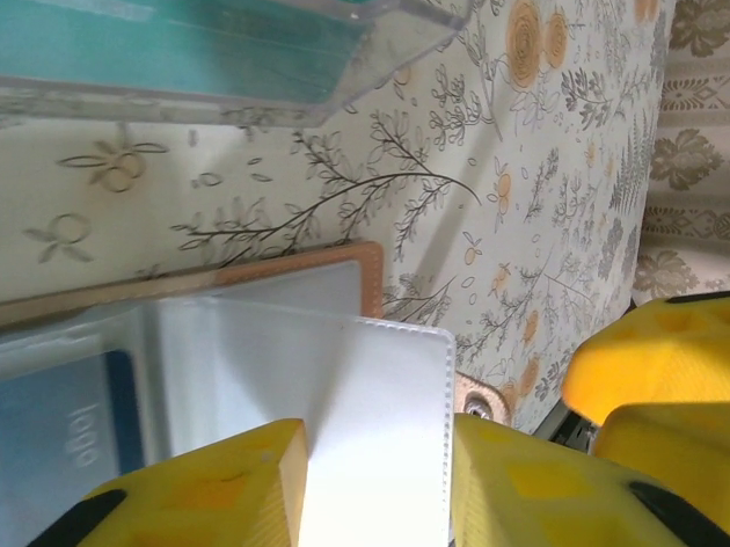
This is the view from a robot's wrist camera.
Could you tell me how far apart the surface at (110, 182) and the surface at (365, 265) really are? Roughly is fine.
around 8 cm

Depth reading at the surface at (510, 39)? Roughly is fine.
around 20 cm

How far is it from the surface at (161, 465) over to the surface at (510, 39)? Roughly is fine.
around 21 cm

How far off is the surface at (649, 198) from whoever took this picture? Roughly is fine.
around 54 cm

how far away is the surface at (449, 440) from the camera in this shot
Roughly is fine.
around 8 cm

